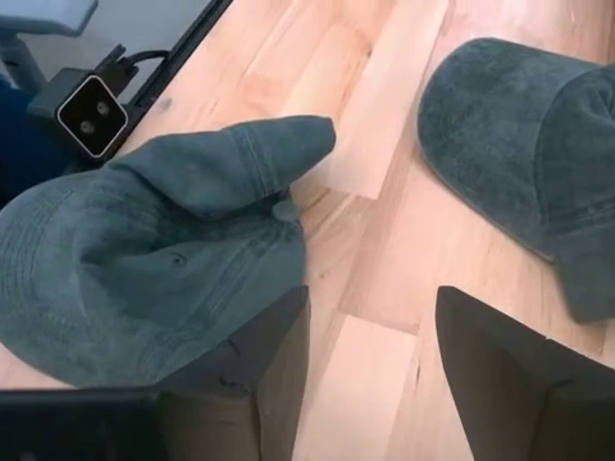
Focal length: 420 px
Query: Need to know if point (590,64) is further from the camera than point (121,51).
A. No
B. Yes
Result: A. No
Query: Depth estimate for point (569,118), please.
A. 6.7cm
B. 21.7cm
C. 12.0cm
D. 39.1cm
Result: B. 21.7cm
Query: Depth reading at point (493,341)?
A. 12.6cm
B. 7.2cm
Result: B. 7.2cm
Query: Camera distance of point (593,18)?
A. 32.9cm
B. 70.2cm
Result: A. 32.9cm
